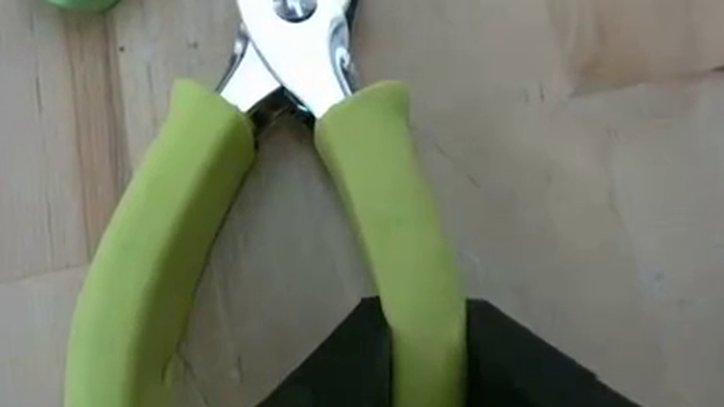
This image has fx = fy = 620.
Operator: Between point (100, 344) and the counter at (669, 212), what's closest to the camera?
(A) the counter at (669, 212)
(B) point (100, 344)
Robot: (B) point (100, 344)
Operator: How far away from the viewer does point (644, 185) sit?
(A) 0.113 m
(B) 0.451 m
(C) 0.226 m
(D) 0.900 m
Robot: (A) 0.113 m
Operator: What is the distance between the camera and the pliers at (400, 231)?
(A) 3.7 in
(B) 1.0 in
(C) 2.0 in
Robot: (A) 3.7 in
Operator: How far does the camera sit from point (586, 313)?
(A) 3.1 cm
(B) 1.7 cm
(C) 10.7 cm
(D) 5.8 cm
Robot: (C) 10.7 cm
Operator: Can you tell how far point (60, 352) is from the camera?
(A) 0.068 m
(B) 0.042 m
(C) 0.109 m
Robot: (C) 0.109 m
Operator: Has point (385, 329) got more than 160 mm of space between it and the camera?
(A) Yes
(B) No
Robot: (B) No
